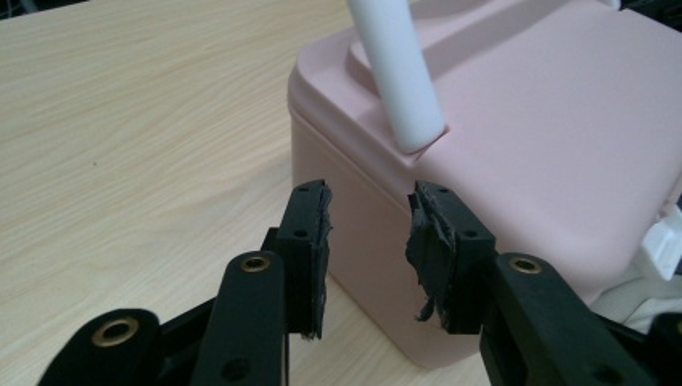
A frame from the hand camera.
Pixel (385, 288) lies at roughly 196mm from the camera.
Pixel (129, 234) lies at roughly 252mm from the camera.
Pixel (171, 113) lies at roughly 330mm from the camera.
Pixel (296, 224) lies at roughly 82mm from the camera.
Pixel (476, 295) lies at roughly 78mm from the camera.
